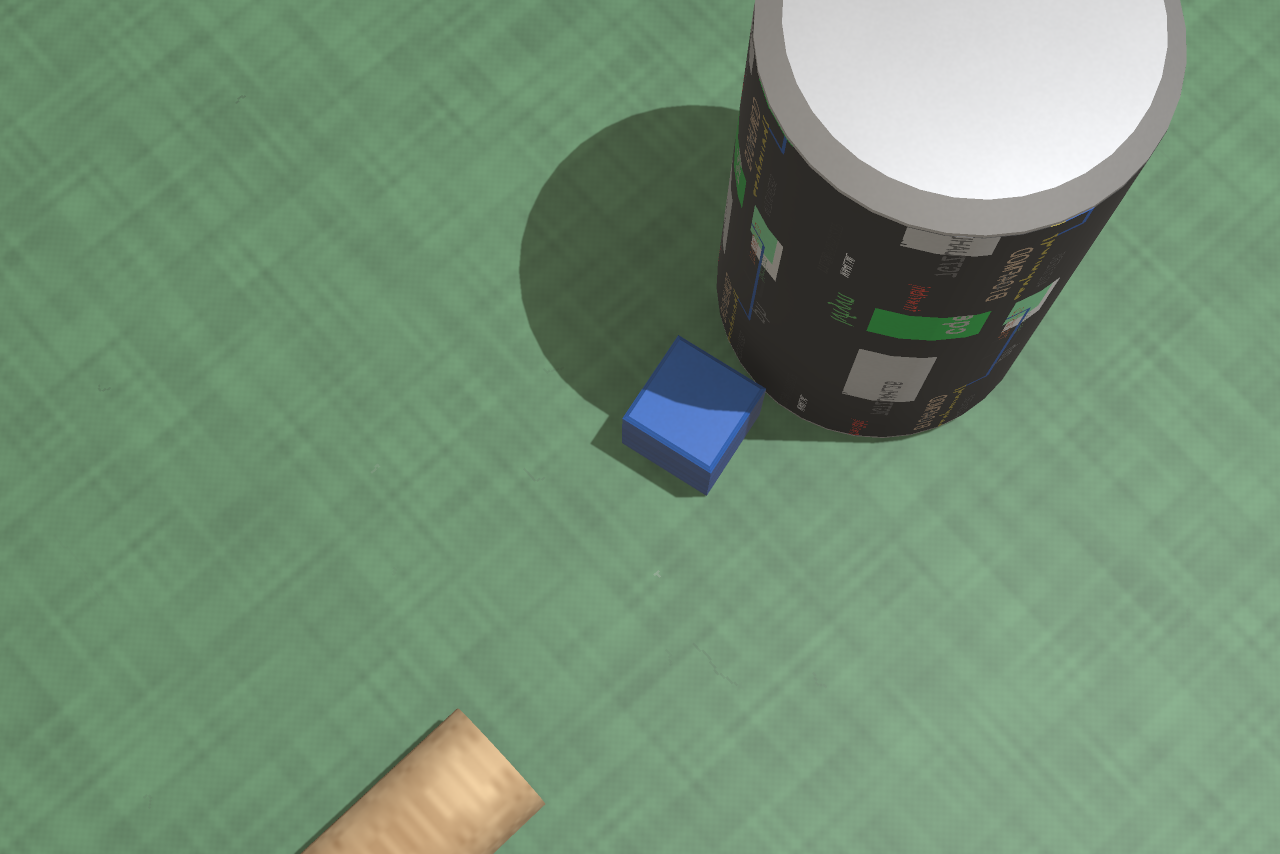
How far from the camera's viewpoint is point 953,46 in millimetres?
284

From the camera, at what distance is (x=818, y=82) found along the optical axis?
0.924ft

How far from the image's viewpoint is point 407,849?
1.134ft

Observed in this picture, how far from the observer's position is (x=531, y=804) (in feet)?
1.163

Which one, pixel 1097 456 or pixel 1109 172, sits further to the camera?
pixel 1097 456

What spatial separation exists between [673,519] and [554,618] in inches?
1.25

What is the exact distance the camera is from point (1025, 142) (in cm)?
27.9

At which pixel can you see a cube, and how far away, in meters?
(692, 415), 0.373 meters

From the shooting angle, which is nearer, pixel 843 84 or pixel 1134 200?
pixel 843 84

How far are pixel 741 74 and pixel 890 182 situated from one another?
0.144 meters

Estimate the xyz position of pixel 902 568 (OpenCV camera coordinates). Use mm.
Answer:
(53, 29, 386)

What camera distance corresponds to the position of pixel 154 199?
406mm

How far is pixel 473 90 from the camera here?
41.4 centimetres

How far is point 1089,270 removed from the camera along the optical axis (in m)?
0.404

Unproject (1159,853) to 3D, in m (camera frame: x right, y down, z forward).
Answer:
(0.102, 0.084, 0.372)

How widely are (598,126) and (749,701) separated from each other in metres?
0.128

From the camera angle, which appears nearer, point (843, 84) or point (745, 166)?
point (843, 84)

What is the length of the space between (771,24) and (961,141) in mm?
34
